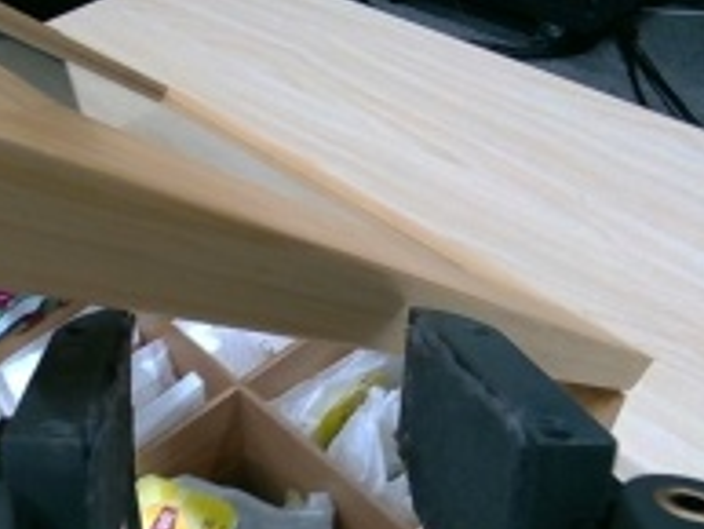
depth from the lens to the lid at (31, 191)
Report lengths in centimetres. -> ~6.2 centimetres
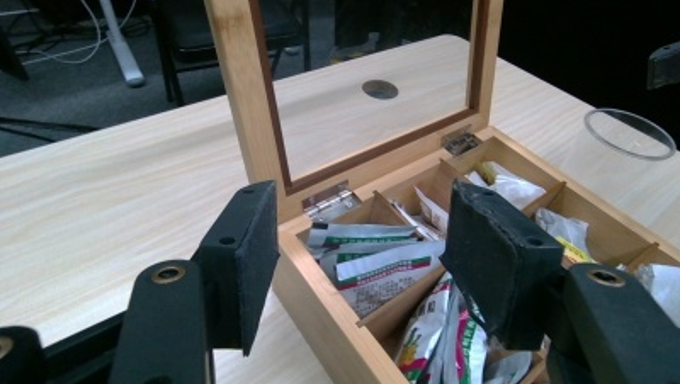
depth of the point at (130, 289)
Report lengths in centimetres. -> ~27.1 centimetres
